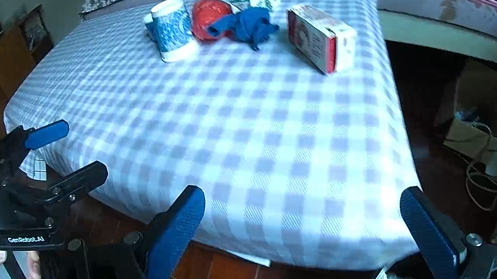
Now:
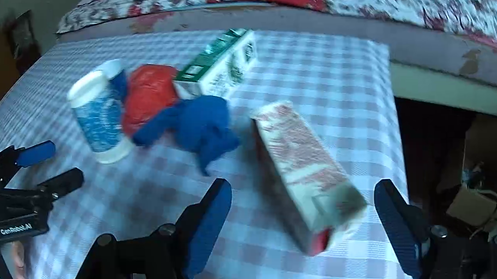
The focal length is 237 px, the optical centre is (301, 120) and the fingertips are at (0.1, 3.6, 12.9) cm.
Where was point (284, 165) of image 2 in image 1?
[309, 19]
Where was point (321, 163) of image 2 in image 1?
[329, 18]
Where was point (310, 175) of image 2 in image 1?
[324, 21]
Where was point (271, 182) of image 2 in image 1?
[300, 46]
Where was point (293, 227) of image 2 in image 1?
[315, 62]
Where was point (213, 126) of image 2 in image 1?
[262, 18]
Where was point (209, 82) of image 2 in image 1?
[254, 3]
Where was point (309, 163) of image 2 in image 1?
[323, 18]
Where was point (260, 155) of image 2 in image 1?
[292, 34]
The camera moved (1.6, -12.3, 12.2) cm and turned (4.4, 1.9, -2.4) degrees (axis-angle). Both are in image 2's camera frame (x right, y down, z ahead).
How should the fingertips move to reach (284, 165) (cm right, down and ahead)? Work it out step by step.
Same point in image 1: (309, 19)
Lens distortion: too large to triangulate
Depth by eye ≈ 14.4 cm
Right of the camera = (x - centre x) * depth / focal length = (284 - 301) * 14.4 / 237 = -1.0 cm
Down from the camera = (y - centre y) * depth / focal length = (165 - 120) * 14.4 / 237 = 2.7 cm
Offset = (right, down, depth) - fingertips = (-1.0, 2.7, 14.4) - (0.1, 3.6, 12.9) = (-1.1, -0.9, 1.5) cm
Between the fingers? no
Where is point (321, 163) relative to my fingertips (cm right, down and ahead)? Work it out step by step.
Same point in image 1: (329, 18)
Lens distortion: too large to triangulate
Depth by eye ≈ 14.3 cm
Right of the camera = (x - centre x) * depth / focal length = (321 - 301) * 14.3 / 237 = 1.2 cm
Down from the camera = (y - centre y) * depth / focal length = (163 - 120) * 14.3 / 237 = 2.6 cm
Offset = (right, down, depth) - fingertips = (1.2, 2.6, 14.3) - (0.1, 3.6, 12.9) = (1.1, -1.0, 1.4) cm
Between the fingers? no
